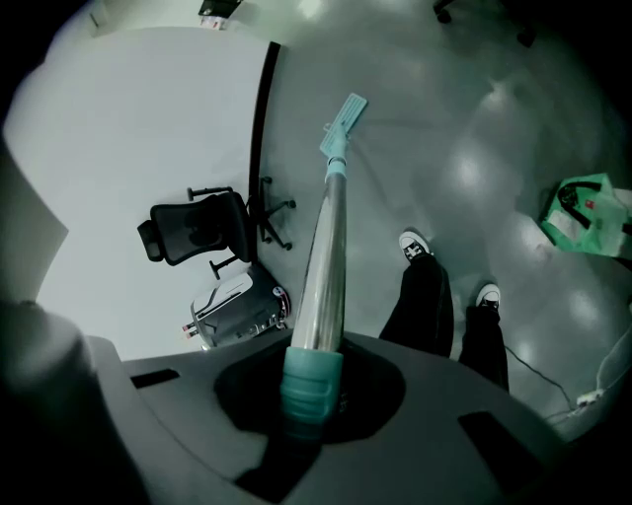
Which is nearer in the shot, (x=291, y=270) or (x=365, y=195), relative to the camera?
(x=365, y=195)

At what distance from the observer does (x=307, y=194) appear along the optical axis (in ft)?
3.238

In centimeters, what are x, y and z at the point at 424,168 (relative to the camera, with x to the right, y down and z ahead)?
(43.9, -35.4, 48.1)

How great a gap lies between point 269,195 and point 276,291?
108.4cm

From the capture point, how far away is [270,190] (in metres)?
1.271

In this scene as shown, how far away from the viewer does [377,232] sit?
0.733 meters

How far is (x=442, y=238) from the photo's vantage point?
519 mm

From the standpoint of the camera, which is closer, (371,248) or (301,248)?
(371,248)

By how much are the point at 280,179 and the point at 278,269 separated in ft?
3.207

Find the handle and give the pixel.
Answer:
[329, 257]

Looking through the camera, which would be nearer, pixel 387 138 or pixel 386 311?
pixel 387 138

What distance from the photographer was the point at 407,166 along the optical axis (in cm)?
52.5

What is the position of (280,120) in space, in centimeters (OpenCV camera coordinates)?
(-27.1, -102.3, 89.5)

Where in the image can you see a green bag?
(582, 213)

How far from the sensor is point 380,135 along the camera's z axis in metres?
0.545

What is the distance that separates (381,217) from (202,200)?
1.296 meters

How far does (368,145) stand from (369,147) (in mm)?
11

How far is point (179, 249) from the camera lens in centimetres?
102.5

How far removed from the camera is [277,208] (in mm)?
1121
